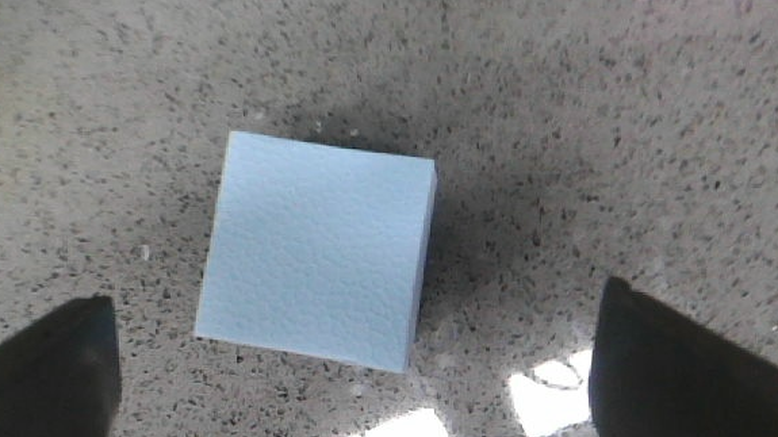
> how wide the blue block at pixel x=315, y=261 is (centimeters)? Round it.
Approximately 6 cm.
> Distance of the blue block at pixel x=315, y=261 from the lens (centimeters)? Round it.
Looks like 18 cm.
